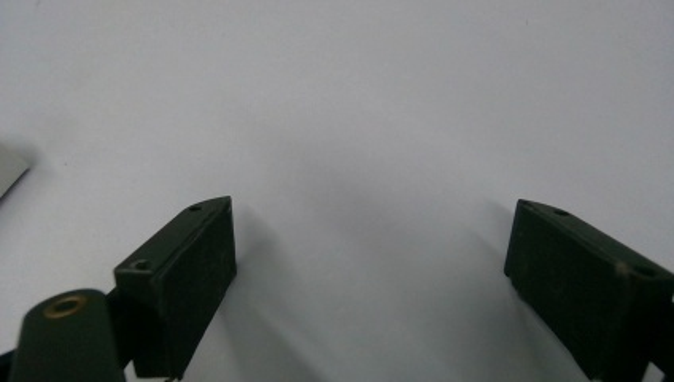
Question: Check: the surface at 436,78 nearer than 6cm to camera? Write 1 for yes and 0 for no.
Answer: 0

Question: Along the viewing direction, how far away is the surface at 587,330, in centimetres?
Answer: It's 6.3cm away.

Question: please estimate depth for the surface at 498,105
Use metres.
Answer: The surface at 498,105 sits about 0.130m away.

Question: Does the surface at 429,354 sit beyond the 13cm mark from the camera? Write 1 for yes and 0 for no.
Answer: 0

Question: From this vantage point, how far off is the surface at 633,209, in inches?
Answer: Maybe 4.3in.

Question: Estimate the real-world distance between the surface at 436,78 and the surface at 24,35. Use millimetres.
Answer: I'd say 178mm.

